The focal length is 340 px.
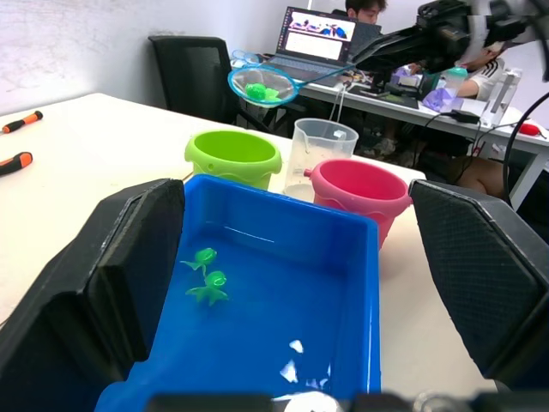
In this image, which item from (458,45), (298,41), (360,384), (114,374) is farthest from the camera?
(298,41)

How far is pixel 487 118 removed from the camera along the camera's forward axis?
3.660ft

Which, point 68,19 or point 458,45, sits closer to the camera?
point 458,45

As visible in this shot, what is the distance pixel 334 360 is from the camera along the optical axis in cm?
25.4

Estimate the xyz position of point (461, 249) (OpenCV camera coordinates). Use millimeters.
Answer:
(41, 10, 73)

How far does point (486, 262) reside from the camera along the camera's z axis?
0.215 ft

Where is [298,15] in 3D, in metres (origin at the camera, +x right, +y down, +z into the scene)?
(0.105, -0.830, 1.453)

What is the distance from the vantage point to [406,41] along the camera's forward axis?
1.085ft

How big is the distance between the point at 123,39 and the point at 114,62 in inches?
2.56

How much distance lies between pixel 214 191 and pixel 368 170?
0.197 m

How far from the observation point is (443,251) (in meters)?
0.081

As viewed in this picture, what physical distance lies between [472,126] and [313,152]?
93.1 cm

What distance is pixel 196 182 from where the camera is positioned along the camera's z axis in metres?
0.329

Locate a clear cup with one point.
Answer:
(320,157)

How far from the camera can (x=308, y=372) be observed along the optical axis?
0.244 m

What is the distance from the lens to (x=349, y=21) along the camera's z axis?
4.654 ft

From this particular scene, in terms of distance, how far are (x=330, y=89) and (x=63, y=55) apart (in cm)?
83.4

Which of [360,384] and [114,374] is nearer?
[114,374]
